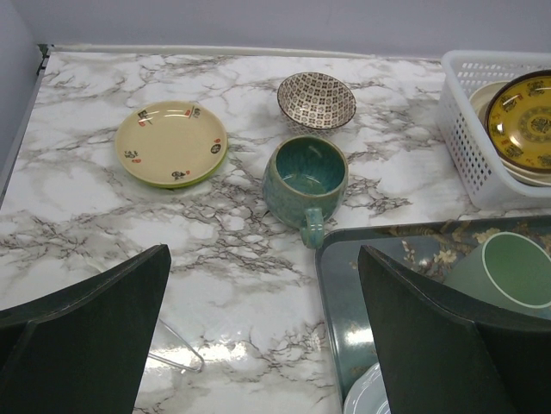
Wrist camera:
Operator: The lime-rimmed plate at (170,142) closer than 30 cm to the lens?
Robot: no
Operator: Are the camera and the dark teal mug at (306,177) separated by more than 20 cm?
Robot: yes
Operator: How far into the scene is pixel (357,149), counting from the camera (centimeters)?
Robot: 53.2 cm
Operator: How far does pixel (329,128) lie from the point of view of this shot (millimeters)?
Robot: 464 mm
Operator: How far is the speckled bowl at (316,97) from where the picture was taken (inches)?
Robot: 21.1 in
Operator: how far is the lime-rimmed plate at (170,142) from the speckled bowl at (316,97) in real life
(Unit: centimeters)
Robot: 23.7 cm
